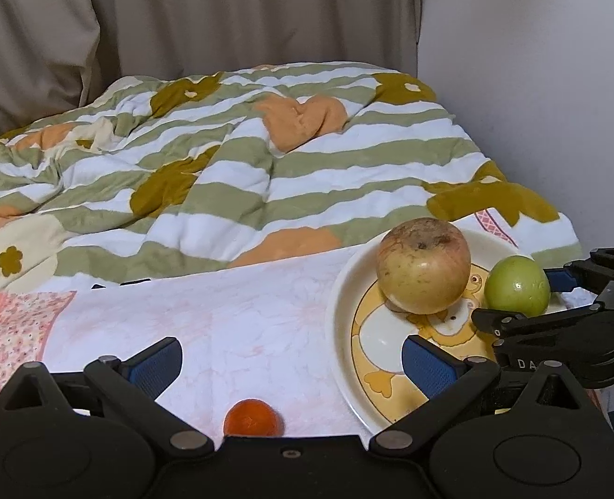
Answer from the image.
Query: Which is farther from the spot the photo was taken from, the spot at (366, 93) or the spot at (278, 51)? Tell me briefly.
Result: My answer is the spot at (278, 51).
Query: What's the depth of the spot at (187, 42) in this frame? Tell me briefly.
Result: It's 107.0 cm away.
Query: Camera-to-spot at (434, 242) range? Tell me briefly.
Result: Roughly 23.4 cm from the viewpoint.
